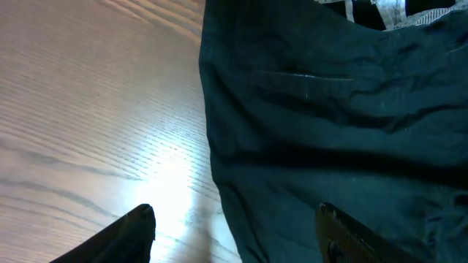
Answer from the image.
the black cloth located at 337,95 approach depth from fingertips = 8.4 inches
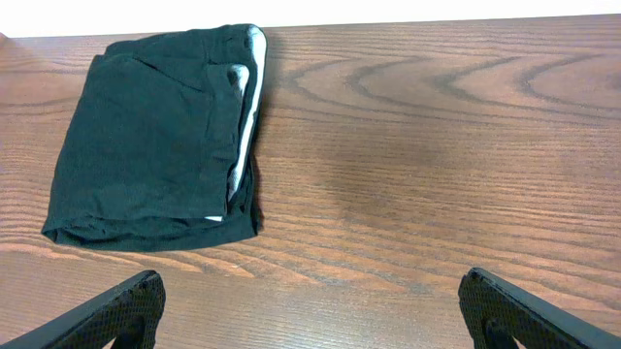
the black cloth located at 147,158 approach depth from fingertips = 10.2 inches
